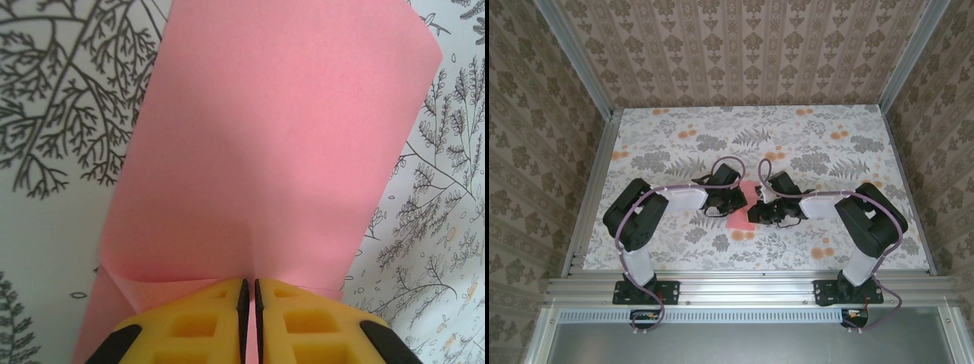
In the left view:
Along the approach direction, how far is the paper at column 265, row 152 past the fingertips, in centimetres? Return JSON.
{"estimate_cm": 0.8}
